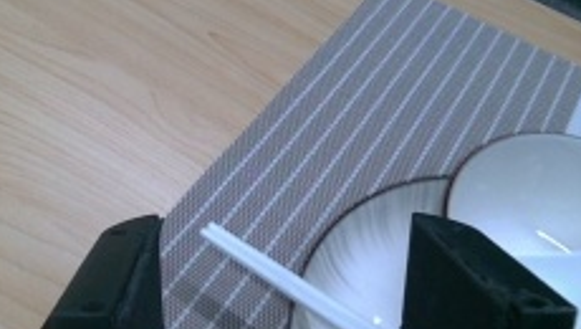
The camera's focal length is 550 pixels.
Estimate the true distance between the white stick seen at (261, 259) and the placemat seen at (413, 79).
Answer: Best guess: 7.1 inches.
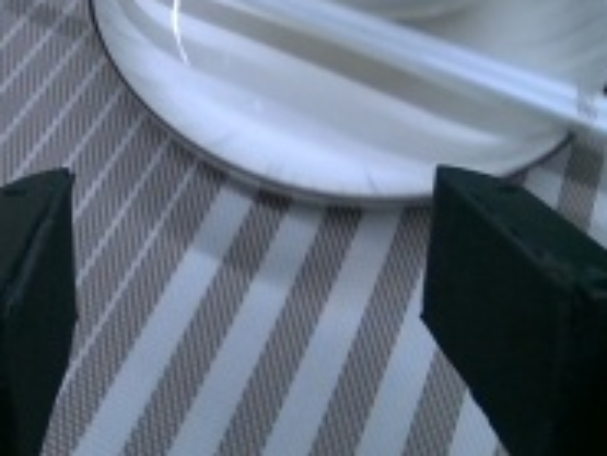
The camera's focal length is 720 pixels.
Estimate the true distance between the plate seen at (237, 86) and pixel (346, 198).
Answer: Best guess: 2.5 inches.
